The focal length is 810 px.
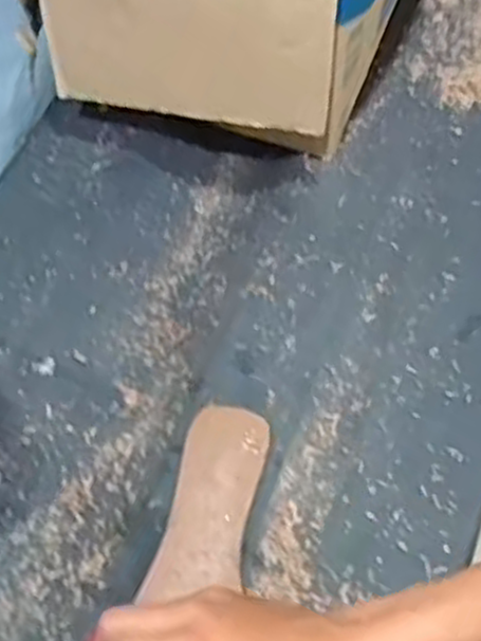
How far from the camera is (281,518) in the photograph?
22.49 inches

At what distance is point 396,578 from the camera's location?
1.786 feet

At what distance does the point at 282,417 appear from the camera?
1.985 feet

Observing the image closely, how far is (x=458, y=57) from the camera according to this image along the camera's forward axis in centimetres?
79.1

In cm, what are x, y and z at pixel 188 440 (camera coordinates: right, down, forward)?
(-3.8, 8.8, 59.3)

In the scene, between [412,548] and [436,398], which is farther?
[436,398]

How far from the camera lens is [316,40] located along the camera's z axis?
60.2 cm

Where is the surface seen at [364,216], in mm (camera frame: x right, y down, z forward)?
(106, -89, 693)

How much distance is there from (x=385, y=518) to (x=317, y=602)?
0.075 meters

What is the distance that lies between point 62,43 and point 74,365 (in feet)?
0.824

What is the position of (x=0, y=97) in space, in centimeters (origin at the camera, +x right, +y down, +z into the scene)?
(-29.1, -27.0, 99.5)

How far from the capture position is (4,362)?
0.631 meters

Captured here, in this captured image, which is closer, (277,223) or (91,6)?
(91,6)

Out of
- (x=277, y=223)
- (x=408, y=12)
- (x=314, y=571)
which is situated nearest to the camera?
(x=314, y=571)

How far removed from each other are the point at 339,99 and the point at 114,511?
379mm

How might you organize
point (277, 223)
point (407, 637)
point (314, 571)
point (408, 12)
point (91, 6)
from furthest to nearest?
point (408, 12)
point (277, 223)
point (91, 6)
point (314, 571)
point (407, 637)

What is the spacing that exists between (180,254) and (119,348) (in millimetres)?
107

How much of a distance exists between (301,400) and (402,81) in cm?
34.6

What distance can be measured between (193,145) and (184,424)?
292mm

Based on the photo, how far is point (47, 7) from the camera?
618 mm

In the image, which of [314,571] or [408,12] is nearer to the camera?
[314,571]

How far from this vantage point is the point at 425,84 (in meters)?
0.769

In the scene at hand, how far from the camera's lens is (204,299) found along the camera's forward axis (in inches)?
26.63
